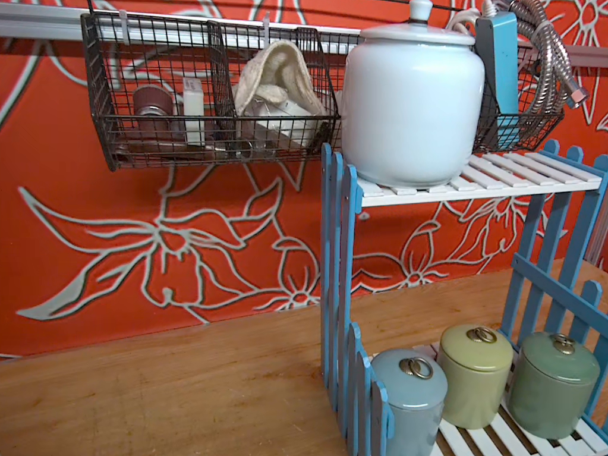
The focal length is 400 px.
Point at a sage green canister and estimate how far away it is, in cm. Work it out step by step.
Pixel: (555, 374)
Edge pixels: (530, 432), (568, 337)
Apparent span = √((568 - 530)² + (432 - 337)²) = 102 px
Real span ≈ 11.1 cm
Distance from the camera = focal length · real span / apparent span = 400 · 11.1 / 102 = 43.5 cm
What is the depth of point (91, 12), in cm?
41.8
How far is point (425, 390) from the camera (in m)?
0.380
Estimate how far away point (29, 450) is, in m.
0.423
